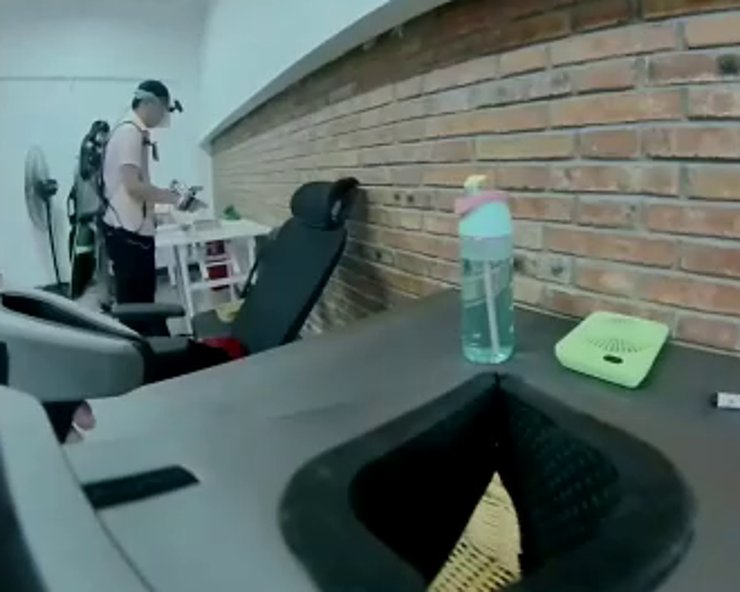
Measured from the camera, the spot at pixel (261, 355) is 23.8 in away.
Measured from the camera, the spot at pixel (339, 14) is 30.6 in away.
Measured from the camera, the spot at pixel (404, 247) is 37.9 in away.
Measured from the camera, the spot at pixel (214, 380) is 21.3 in away.
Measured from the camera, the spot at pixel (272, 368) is 22.1 in away.
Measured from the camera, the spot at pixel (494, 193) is 16.3 in away.
